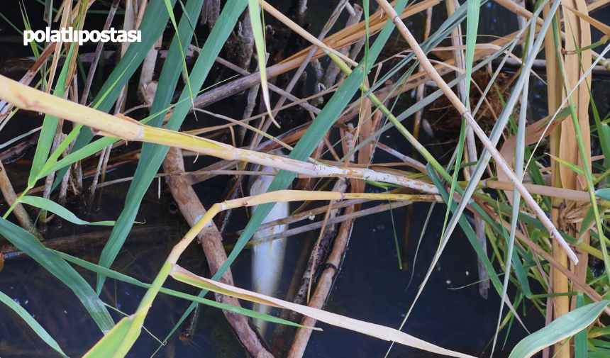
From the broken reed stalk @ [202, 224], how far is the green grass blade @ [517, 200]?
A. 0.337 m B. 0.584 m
A
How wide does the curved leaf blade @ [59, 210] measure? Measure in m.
0.012 m
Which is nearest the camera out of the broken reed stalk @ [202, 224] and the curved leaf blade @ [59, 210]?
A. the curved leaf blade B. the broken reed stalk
B
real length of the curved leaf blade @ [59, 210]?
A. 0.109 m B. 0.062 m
A
